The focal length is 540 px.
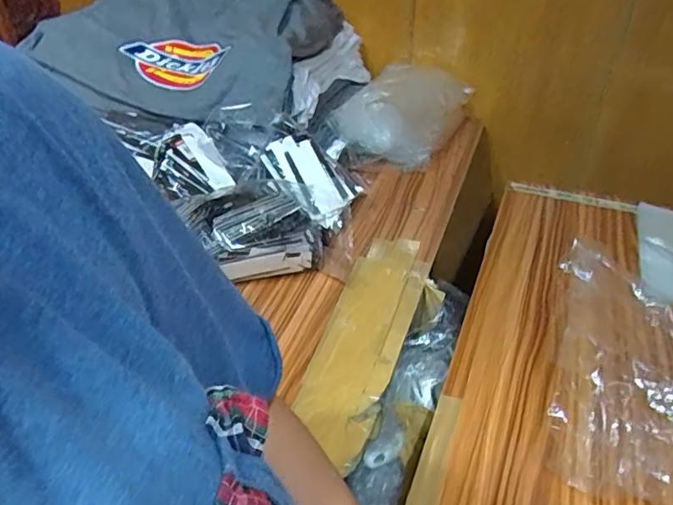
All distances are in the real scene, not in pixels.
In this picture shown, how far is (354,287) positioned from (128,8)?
0.824 meters

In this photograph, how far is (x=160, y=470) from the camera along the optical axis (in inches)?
6.47

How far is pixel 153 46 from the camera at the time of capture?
3.511 ft

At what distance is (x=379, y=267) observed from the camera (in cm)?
81.3

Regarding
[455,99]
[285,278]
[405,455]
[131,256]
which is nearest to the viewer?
[131,256]

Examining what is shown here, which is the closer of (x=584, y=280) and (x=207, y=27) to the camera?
(x=584, y=280)

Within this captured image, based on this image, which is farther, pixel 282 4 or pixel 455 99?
pixel 455 99

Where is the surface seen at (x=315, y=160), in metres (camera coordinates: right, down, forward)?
(-0.033, -0.144, 0.846)

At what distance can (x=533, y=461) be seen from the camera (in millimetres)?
529

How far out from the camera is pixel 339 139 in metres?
1.005

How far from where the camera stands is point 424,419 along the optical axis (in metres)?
0.664

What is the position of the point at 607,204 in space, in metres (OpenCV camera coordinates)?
(0.468, -0.082, 0.930)

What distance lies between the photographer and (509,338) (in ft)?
2.188

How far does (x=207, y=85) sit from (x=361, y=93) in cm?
27.4

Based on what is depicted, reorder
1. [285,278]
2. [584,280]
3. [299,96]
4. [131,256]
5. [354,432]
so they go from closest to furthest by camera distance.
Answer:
[131,256], [584,280], [354,432], [285,278], [299,96]

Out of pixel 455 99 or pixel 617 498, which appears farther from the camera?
pixel 455 99

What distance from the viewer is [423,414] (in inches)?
25.95

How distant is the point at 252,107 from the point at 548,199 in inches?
21.30

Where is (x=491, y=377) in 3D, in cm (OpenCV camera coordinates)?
(17.9, 14.4, 61.3)

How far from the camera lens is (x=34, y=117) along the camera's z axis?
0.552 ft

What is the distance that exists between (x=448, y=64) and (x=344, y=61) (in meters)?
0.305

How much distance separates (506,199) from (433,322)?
36.0 centimetres

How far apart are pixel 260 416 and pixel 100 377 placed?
6.9cm
